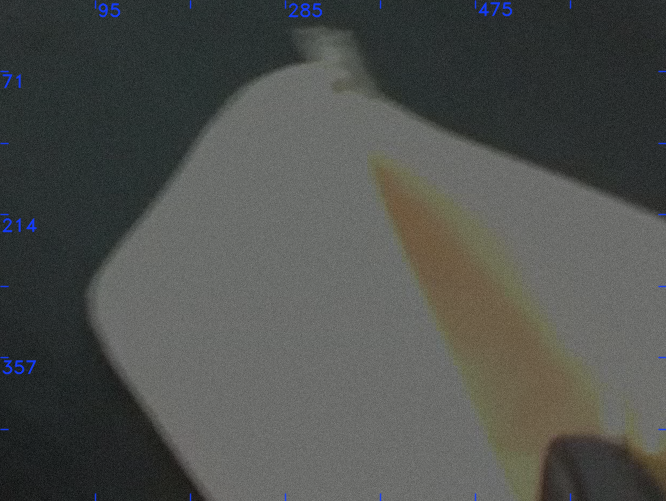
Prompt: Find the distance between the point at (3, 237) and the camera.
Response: Approximately 27cm

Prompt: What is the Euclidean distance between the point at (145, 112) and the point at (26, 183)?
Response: Approximately 3cm

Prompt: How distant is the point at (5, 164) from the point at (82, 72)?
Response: Approximately 3cm

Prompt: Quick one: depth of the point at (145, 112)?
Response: Approximately 29cm

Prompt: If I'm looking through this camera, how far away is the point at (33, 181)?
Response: Approximately 28cm

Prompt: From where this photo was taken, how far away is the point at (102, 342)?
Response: Approximately 27cm

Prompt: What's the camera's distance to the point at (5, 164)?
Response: Approximately 27cm

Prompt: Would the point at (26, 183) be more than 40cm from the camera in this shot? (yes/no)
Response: No

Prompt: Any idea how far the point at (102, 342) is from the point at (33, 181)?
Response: Approximately 4cm

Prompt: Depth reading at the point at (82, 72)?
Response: Approximately 29cm

